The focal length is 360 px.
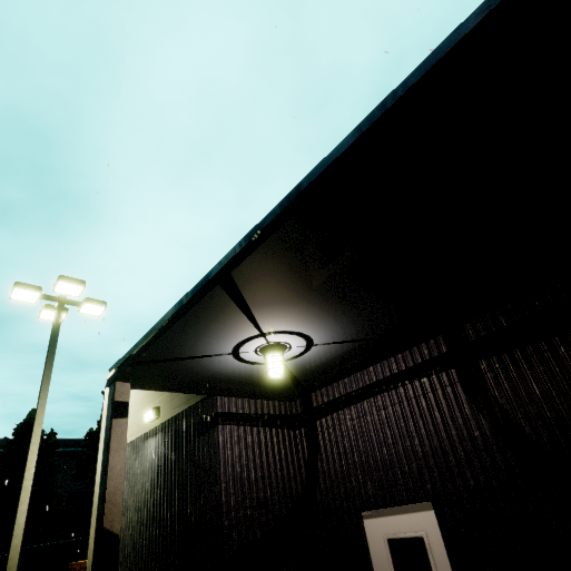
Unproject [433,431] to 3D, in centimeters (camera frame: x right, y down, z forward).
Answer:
(239, 237, 548)

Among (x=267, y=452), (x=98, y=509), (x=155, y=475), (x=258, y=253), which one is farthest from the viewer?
(x=155, y=475)

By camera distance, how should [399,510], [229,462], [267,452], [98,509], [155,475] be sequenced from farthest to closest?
[155,475] > [267,452] > [229,462] > [399,510] > [98,509]

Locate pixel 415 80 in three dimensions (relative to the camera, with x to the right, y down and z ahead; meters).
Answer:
(1.80, -2.78, 5.05)

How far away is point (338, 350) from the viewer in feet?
18.9

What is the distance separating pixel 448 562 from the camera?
4845 millimetres

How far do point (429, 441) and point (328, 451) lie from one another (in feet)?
7.19

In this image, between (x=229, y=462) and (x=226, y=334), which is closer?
(x=226, y=334)

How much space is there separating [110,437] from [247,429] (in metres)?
2.64

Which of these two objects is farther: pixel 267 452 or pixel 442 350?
pixel 267 452

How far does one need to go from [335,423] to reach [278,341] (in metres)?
2.93

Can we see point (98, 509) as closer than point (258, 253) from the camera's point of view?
No

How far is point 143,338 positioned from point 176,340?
627 cm

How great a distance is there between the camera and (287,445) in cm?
736

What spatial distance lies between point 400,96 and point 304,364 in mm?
4348

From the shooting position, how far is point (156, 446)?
8211 millimetres

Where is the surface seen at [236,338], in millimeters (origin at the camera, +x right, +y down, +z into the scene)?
(-667, 758, 4882)

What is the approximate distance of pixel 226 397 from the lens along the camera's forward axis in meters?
7.00

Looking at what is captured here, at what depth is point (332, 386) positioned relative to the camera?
731cm

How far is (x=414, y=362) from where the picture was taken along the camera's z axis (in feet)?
19.9

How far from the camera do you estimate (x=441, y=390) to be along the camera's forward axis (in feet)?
18.3

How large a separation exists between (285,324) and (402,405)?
2.89 meters

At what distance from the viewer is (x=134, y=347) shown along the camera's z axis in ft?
35.0
